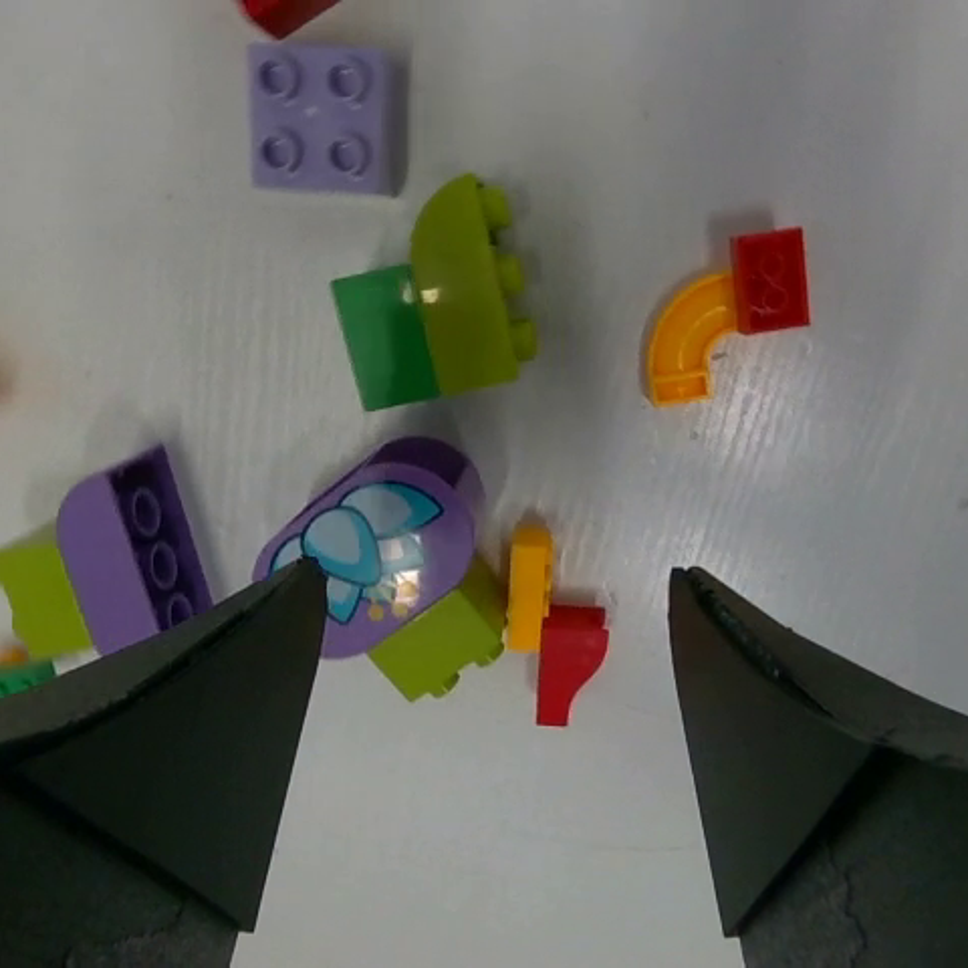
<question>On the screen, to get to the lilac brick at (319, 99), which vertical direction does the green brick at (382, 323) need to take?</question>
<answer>up</answer>
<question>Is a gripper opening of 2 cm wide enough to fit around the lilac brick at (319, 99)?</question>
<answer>no</answer>
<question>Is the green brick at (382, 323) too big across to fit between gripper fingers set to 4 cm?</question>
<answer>no</answer>
